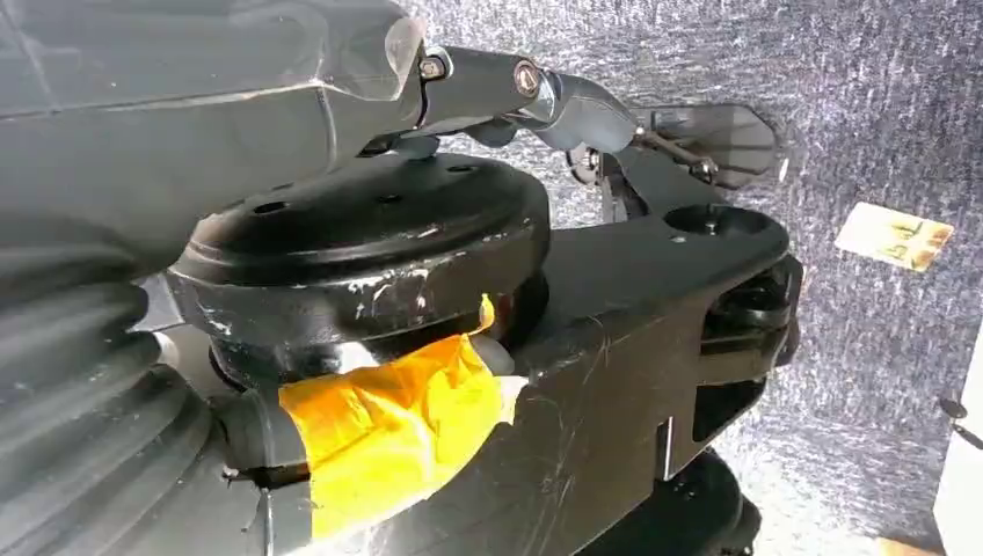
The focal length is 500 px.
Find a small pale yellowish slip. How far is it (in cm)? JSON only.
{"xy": [893, 235], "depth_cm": 56.0}
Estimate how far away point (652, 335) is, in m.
0.176
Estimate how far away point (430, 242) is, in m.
0.123
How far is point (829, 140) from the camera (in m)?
0.542
